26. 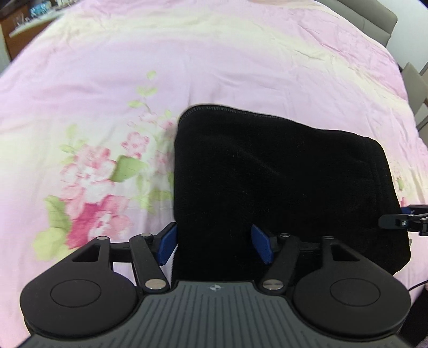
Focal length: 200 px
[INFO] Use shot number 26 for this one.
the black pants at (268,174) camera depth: 0.207 m
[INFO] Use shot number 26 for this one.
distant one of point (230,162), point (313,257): Point (230,162)
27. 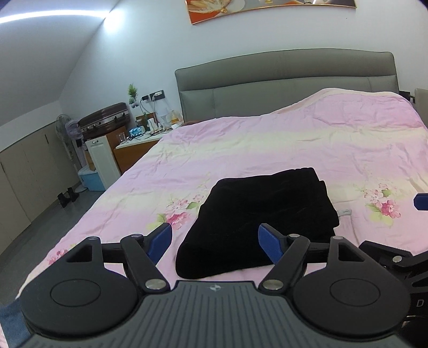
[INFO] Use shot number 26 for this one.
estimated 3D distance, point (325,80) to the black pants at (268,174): 0.508 m
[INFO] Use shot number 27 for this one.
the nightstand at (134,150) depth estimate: 1.721 m
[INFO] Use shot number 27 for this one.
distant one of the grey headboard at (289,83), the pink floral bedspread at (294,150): The grey headboard
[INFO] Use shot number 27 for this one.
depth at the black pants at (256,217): 0.420 m
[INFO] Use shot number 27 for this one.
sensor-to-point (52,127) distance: 2.136 m
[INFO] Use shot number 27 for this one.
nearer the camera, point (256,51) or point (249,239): Point (249,239)
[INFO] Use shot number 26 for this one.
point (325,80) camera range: 0.491 m
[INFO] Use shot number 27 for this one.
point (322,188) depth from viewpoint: 0.413 m
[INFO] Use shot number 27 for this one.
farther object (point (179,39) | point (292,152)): Point (179,39)
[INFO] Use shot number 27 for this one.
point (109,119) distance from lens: 1.758 m
